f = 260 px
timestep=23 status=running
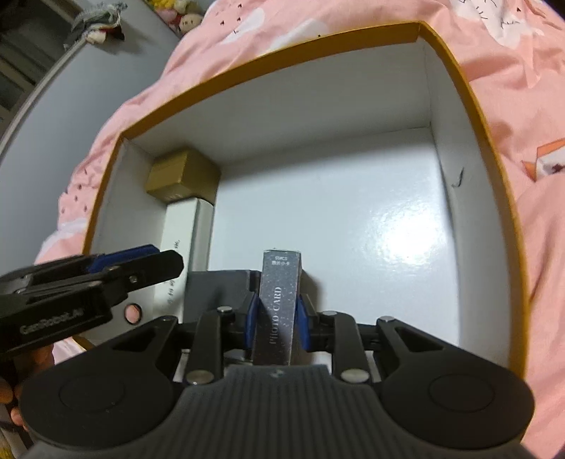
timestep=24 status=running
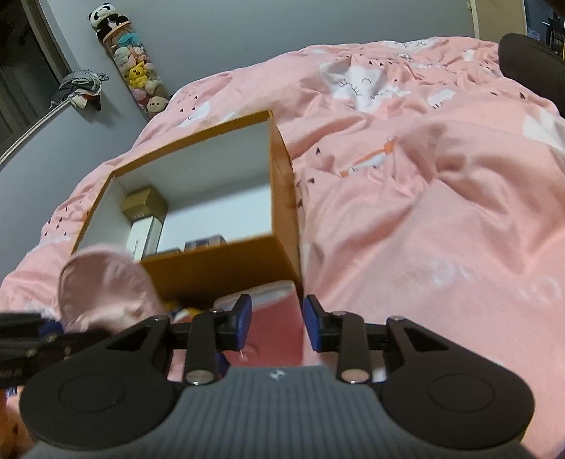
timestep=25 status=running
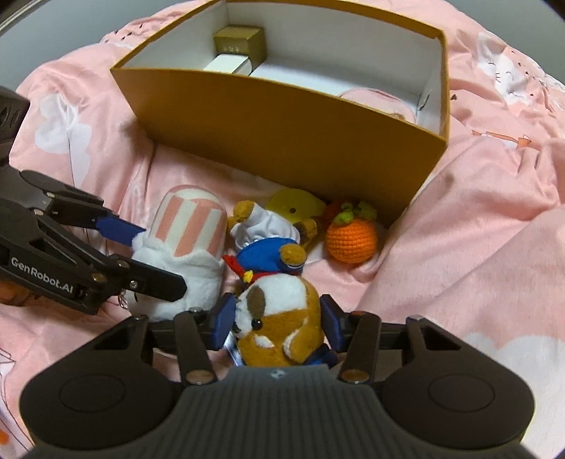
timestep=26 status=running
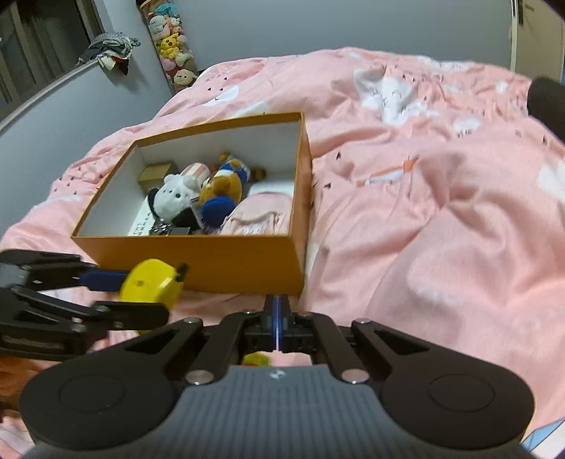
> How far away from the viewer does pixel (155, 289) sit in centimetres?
Roughly 16.2 cm.
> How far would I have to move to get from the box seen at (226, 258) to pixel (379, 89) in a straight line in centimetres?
Roughly 52.5 cm.
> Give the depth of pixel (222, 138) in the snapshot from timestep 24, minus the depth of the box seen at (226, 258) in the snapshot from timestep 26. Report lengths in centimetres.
10.9 cm.
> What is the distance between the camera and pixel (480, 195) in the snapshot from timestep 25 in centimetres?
Roughly 14.7 cm.
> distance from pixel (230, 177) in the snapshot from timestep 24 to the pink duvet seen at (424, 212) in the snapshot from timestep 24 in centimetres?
Roughly 32.1 cm.
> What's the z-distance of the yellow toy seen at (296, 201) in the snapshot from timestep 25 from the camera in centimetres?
Roughly 23.2 cm.
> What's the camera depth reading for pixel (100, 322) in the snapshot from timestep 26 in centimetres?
Roughly 11.6 cm.
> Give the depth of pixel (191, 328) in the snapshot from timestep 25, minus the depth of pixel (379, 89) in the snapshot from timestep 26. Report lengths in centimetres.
-42.5 cm.
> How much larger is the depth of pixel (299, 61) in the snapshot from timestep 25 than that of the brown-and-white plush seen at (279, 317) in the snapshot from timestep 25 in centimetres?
Roughly 19.9 cm.
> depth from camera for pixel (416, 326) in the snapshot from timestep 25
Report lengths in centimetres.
Roughly 7.9 cm.
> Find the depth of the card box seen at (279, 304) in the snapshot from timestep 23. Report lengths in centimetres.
Roughly 14.3 cm.
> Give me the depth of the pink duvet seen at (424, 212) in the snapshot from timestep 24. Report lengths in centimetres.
Roughly 16.5 cm.
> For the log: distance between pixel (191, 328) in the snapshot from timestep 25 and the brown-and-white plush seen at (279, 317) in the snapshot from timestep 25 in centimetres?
Roughly 5.3 cm.
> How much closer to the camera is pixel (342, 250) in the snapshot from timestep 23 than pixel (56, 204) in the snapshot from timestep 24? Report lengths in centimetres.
89.3 cm.
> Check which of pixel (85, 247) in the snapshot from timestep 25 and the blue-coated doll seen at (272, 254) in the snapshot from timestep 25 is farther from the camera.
The blue-coated doll seen at (272, 254) in the snapshot from timestep 25.
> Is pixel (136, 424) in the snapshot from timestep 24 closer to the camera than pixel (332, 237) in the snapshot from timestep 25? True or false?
True.
